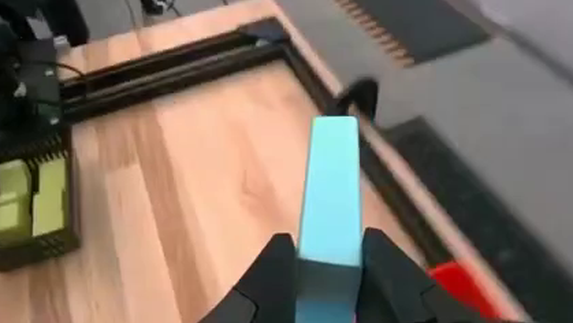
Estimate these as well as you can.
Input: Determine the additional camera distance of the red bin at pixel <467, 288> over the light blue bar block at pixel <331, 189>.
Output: approx. 9.0 inches
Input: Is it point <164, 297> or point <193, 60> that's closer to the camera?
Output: point <164, 297>
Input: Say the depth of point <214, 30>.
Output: approx. 27.2 inches
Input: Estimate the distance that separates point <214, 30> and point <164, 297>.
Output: approx. 17.2 inches
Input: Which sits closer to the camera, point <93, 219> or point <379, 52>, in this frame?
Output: point <93, 219>
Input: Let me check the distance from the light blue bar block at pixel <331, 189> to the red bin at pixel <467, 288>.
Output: approx. 10.9 inches
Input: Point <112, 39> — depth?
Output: approx. 27.1 inches
